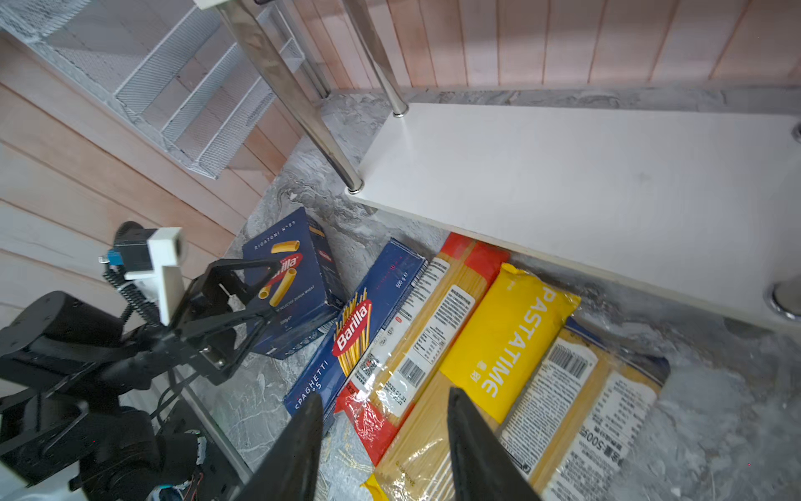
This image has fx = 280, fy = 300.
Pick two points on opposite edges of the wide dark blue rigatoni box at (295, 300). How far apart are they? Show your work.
True span ≈ 21.1 cm
Edges: (288, 216), (300, 347)
Span in the image = √((300 − 288)² + (347 − 216)²) = 132 px
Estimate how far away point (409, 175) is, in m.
0.429
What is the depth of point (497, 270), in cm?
36.1
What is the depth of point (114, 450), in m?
0.322
